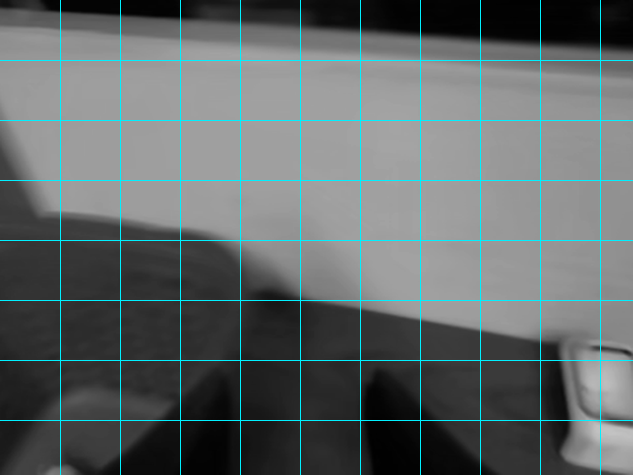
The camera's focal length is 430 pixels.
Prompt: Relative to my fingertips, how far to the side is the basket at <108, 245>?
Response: left 6.3in

